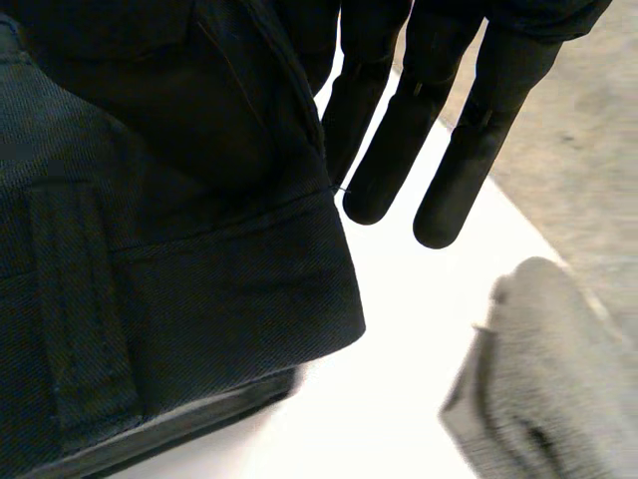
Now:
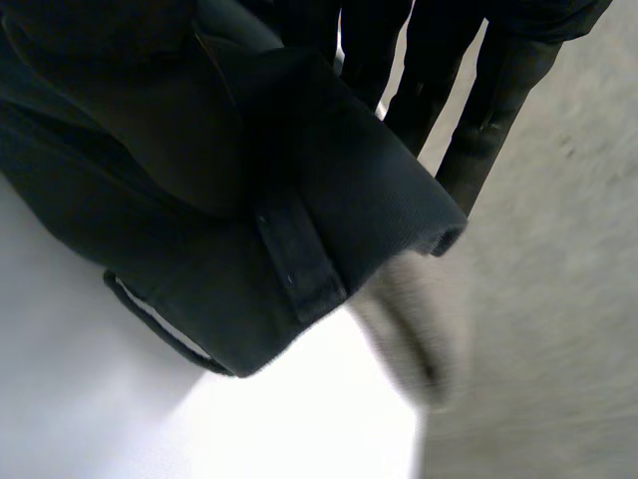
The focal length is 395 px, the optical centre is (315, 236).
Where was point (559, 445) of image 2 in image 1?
out of view
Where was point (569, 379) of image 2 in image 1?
out of view
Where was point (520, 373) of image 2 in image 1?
out of view
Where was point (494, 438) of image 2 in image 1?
out of view
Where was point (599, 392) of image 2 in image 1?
out of view
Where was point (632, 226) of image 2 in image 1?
out of view
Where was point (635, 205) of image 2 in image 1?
out of view
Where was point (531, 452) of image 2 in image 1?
out of view
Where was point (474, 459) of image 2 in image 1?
out of view
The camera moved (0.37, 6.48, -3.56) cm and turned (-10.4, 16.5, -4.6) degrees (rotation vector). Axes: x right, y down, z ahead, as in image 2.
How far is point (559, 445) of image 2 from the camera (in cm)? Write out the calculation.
In image 1: out of view, so can't triangulate
Depth by eye ≈ 83.8 cm
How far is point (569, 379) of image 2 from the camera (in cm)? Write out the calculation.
In image 1: out of view, so can't triangulate
Depth by eye ≈ 76.0 cm
